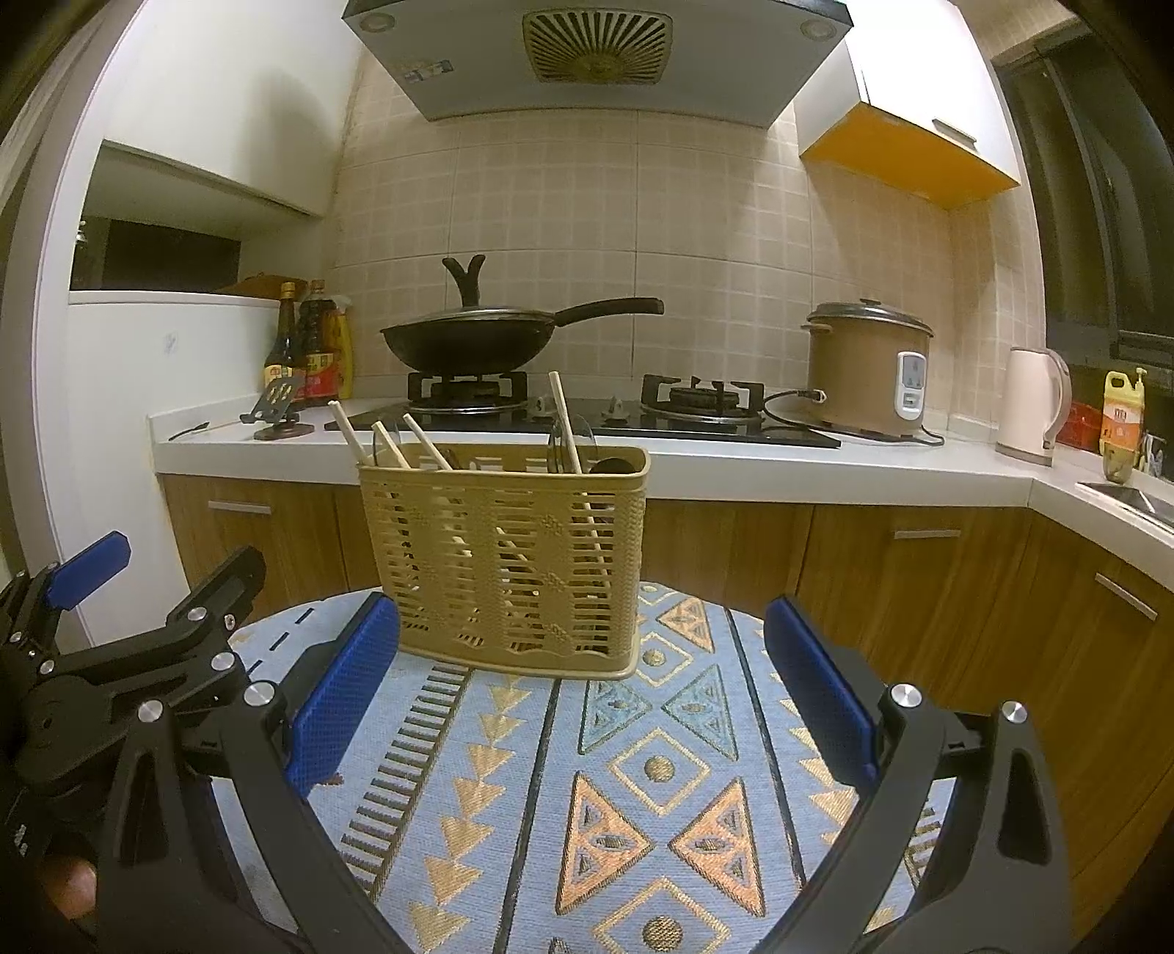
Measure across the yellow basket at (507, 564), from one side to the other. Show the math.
Physical size ~ 16.0 cm
Edges: (498, 669), (504, 444)
Size in pixels = sqrt((504 - 498)**2 + (669 - 444)**2) = 225 px
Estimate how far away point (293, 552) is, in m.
0.53
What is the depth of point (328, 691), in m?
0.07
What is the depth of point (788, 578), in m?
0.53
